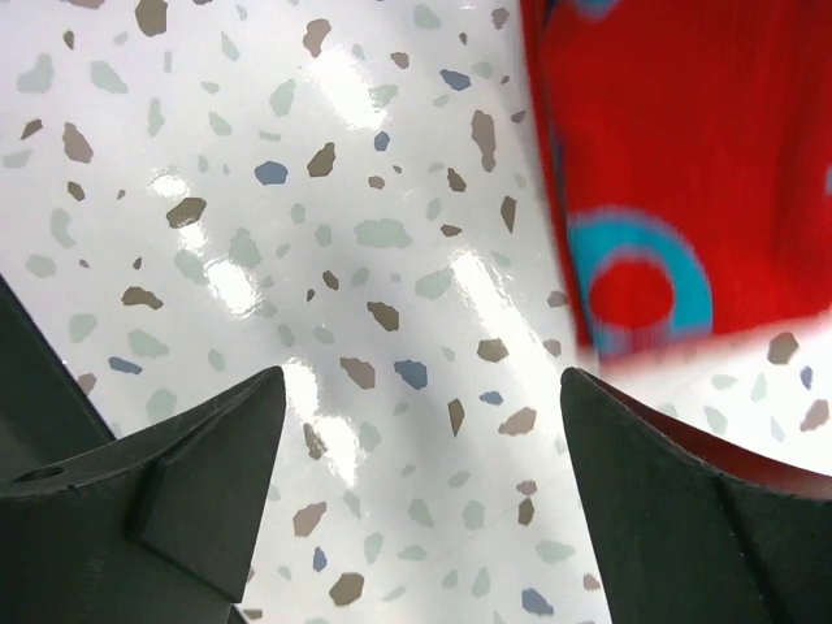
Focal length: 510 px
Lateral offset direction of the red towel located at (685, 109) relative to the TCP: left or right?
Confirmed: right.
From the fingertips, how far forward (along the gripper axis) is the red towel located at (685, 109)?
15.9 centimeters in the pointing direction.
